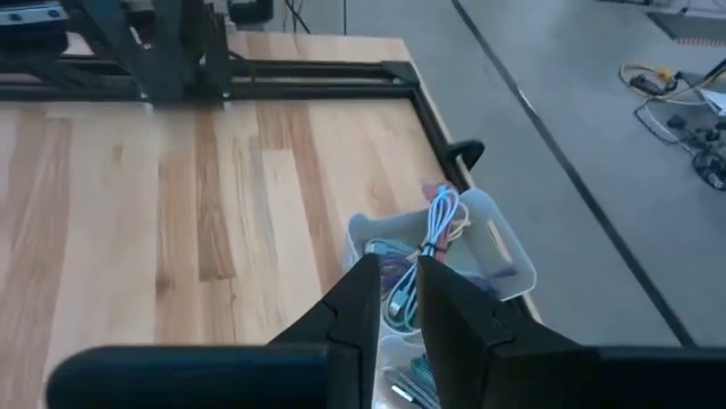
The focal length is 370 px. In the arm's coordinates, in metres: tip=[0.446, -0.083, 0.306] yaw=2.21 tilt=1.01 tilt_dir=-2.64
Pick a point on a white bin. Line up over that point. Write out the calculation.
White bin: at (488, 256)
Spot straight below the gripper: below the picture
Offset right in the picture ≈ 0.213 m
Offset up in the picture ≈ 0.179 m
Picture right, in the arm's axes = (cos(yaw), sin(yaw)) = (cos(2.21), sin(2.21)) = (-0.597, 0.803)
Picture up, in the arm's axes = (-sin(yaw), cos(yaw)) = (-0.803, -0.597)
Move = offset right * picture right + offset up * picture up = 0.213 * (-0.597, 0.803) + 0.179 * (-0.803, -0.597) = (-0.271, 0.064) m
Target = tip + move = (0.446, -0.083) + (-0.271, 0.064) = (0.175, -0.019) m
Length of the move = sqrt((-0.271)^2 + 0.064^2) = 0.278 m
Lined up before the move (within 0.02 m)? 0.278 >= 0.02, so no
